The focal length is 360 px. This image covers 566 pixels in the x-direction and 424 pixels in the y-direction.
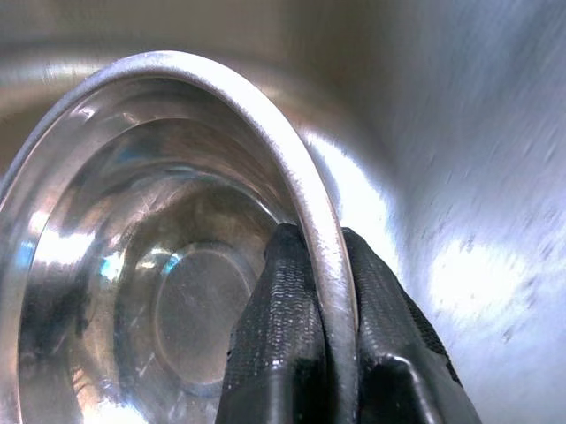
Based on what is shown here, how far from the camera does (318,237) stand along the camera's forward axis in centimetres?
6.5

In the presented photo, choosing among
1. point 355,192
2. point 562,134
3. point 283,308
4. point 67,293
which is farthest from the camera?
point 355,192

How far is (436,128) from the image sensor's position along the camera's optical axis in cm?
18.8

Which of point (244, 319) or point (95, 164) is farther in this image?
point (95, 164)

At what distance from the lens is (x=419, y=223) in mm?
205

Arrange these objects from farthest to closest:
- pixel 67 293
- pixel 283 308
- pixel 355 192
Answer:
1. pixel 355 192
2. pixel 67 293
3. pixel 283 308

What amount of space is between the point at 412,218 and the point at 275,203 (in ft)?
0.44

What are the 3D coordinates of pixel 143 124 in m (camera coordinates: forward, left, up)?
(0.115, 0.046, 0.028)

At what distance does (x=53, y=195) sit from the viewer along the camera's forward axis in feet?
0.44

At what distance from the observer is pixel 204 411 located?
123mm

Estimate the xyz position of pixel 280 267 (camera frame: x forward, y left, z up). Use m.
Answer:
(0.069, 0.001, -0.011)

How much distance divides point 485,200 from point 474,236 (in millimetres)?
16

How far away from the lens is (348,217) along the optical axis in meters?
0.26

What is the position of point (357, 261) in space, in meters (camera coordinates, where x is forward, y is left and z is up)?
(0.070, -0.014, -0.010)

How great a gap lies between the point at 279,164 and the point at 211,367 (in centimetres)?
8.8

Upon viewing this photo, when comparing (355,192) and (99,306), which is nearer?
(99,306)

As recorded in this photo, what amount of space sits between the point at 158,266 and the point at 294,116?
19.8cm

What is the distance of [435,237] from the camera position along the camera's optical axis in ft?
0.61

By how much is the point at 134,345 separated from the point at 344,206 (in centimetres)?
17.5

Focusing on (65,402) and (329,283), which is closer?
(329,283)

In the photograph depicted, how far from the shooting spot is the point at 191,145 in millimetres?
117

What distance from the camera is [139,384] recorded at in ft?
0.44

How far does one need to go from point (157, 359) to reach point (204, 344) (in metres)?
0.02
